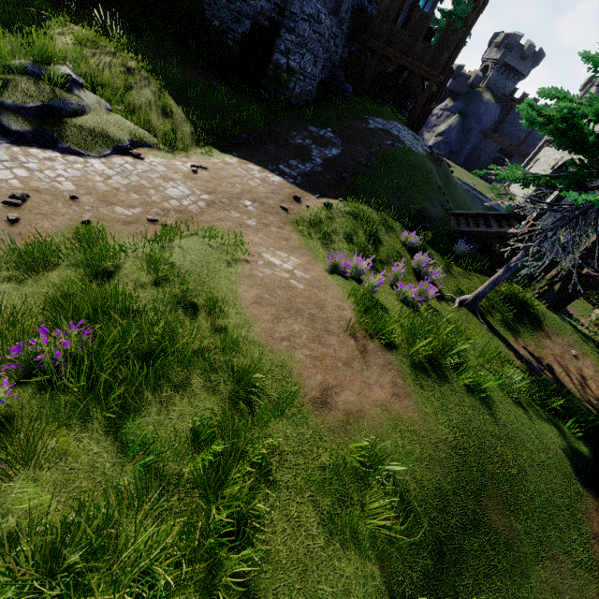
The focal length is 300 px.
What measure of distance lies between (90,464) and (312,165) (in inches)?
474

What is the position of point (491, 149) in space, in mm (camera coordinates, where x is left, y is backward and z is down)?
(-31708, -49375, -24765)

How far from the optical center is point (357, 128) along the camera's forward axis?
15.0 meters

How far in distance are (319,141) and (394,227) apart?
19.4 ft

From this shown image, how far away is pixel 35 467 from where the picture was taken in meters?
2.57

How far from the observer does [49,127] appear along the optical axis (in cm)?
780

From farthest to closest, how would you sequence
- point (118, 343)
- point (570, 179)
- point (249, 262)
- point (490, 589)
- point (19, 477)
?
point (570, 179) > point (249, 262) > point (490, 589) > point (118, 343) > point (19, 477)

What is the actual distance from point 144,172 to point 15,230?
3.97 metres

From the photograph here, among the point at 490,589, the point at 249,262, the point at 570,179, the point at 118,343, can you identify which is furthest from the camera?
the point at 570,179

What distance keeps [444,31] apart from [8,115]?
68.9 feet

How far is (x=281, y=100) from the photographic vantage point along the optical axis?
48.7 feet

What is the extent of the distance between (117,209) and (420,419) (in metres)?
7.81

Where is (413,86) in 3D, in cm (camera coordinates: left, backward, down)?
(-1068, -2814, -2001)

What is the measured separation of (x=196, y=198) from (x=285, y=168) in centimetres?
460

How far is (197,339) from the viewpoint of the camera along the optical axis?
13.8ft

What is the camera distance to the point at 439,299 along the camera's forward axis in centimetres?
892

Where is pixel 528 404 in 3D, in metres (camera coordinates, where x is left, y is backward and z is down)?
(-4.70, -6.16, 2.16)

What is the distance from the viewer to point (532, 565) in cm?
433

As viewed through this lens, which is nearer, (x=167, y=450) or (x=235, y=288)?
(x=167, y=450)

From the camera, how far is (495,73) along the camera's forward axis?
47656mm

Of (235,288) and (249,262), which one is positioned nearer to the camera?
(235,288)

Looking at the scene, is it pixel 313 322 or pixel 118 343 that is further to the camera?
pixel 313 322

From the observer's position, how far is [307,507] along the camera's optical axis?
3.21 m
